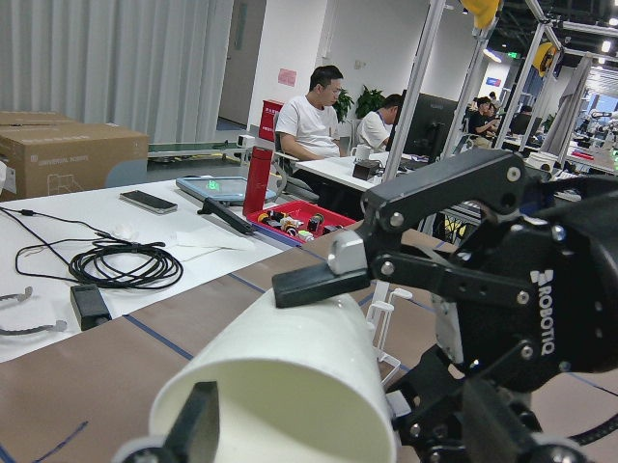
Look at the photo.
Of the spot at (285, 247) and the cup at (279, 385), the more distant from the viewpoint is the spot at (285, 247).
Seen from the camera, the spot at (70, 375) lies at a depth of 562 millimetres.
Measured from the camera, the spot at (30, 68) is 3127 millimetres away.
